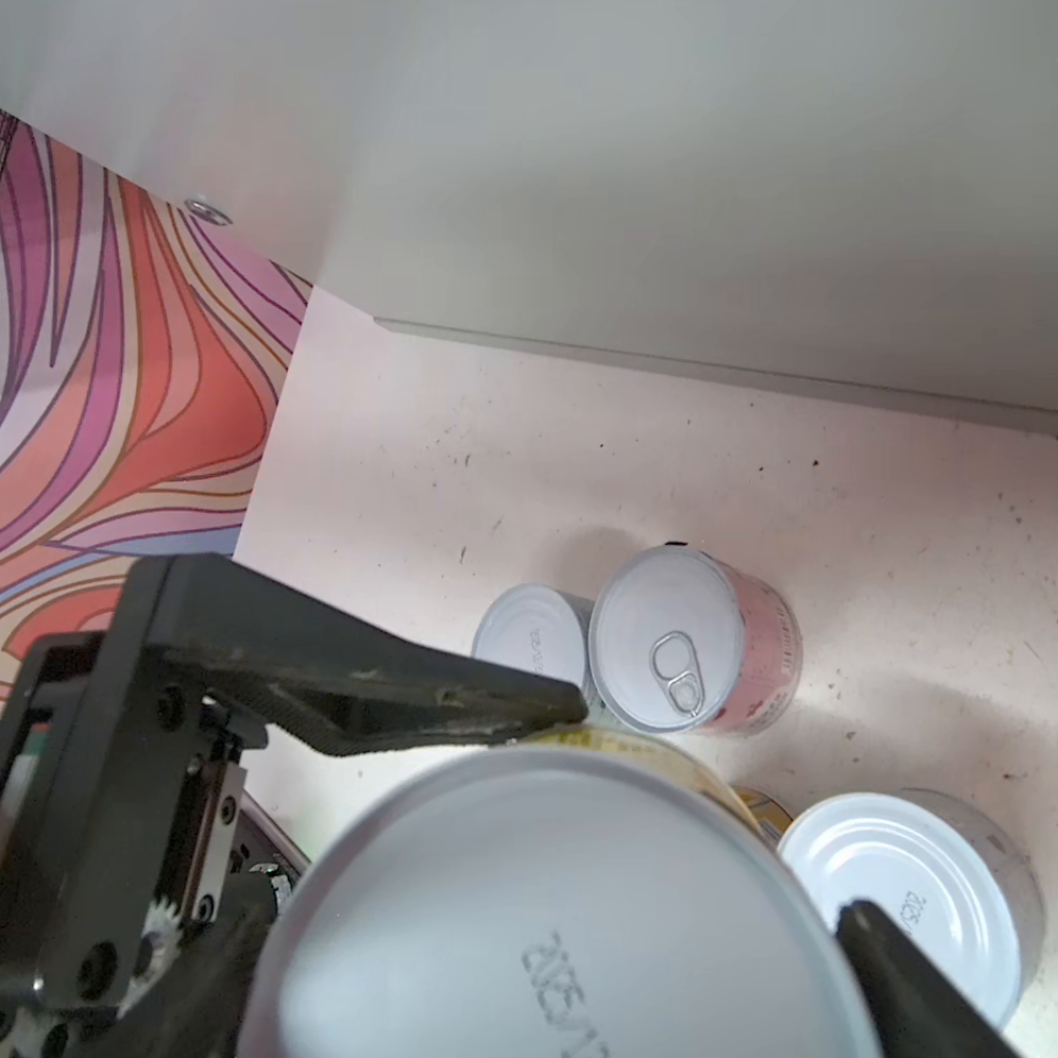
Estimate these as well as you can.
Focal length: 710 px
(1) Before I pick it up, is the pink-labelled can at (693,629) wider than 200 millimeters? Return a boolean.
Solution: False
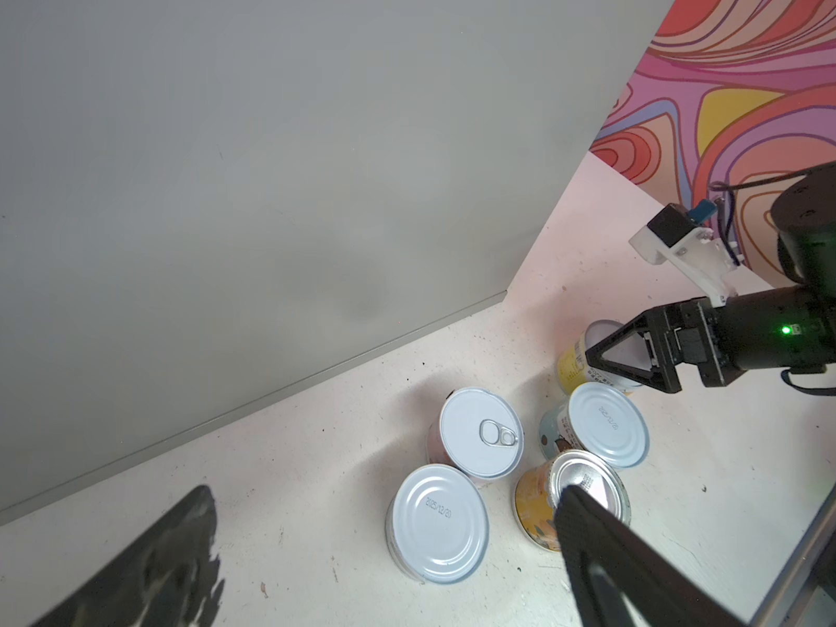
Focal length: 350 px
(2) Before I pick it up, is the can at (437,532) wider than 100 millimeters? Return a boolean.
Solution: False
